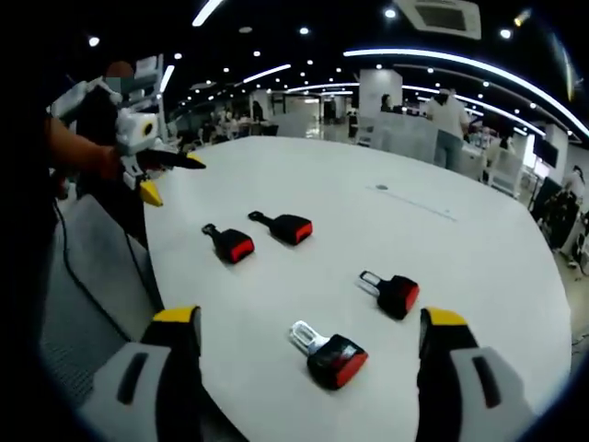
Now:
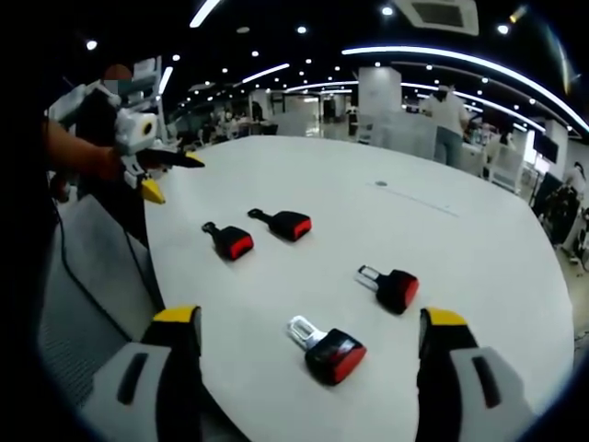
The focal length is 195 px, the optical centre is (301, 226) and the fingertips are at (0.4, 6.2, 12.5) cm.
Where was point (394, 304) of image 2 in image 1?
[395, 309]
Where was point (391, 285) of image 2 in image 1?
[392, 291]
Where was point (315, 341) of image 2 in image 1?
[317, 346]
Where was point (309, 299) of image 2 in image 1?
[310, 302]
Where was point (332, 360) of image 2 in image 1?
[335, 366]
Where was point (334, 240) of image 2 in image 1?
[335, 244]
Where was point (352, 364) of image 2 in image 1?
[353, 369]
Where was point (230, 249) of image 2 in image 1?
[231, 252]
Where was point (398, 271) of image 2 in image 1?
[399, 276]
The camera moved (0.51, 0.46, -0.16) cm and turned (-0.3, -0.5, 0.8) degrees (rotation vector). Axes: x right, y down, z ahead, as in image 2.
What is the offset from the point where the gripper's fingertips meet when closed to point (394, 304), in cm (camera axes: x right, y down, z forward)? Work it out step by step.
Match in image 1: (395, 309)
Lens distortion: too large to triangulate
Depth by eye ≈ 20.4 cm
Right of the camera ≈ 11.3 cm
Down from the camera ≈ 9.5 cm
Offset = (right, down, depth) - fingertips = (11.3, 9.5, 20.4) - (0.4, 6.2, 12.5) = (10.9, 3.3, 7.9) cm
Between the fingers? no
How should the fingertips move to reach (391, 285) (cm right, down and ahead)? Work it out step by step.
Match in image 1: (392, 291)
Lens distortion: too large to triangulate
Depth by eye ≈ 21.4 cm
Right of the camera ≈ 11.1 cm
Down from the camera ≈ 7.3 cm
Offset = (right, down, depth) - fingertips = (11.1, 7.3, 21.4) - (0.4, 6.2, 12.5) = (10.7, 1.1, 8.9) cm
Between the fingers? no
